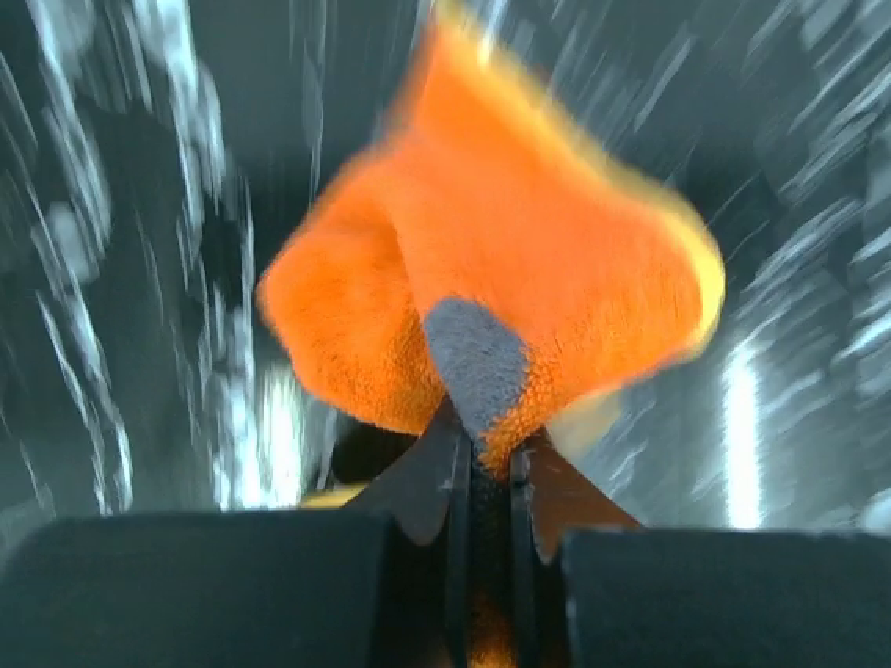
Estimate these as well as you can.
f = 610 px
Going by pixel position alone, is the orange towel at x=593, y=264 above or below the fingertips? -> The orange towel at x=593, y=264 appears above the fingertips in the photo.
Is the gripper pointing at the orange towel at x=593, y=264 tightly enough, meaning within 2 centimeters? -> No.
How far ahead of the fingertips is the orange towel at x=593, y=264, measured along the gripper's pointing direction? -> That'd be 1.8 centimeters.
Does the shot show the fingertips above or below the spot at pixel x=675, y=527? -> The fingertips appear above the spot at pixel x=675, y=527 in the shot.
